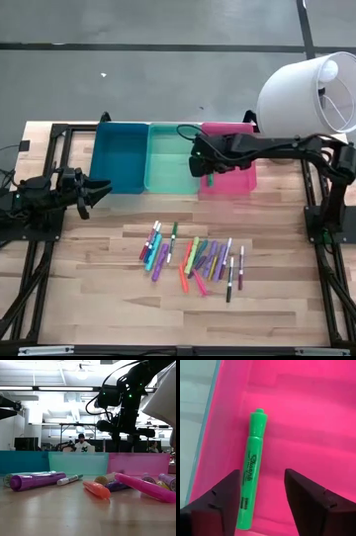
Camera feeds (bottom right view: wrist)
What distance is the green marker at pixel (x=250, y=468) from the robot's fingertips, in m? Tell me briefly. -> Distance is 0.046 m.
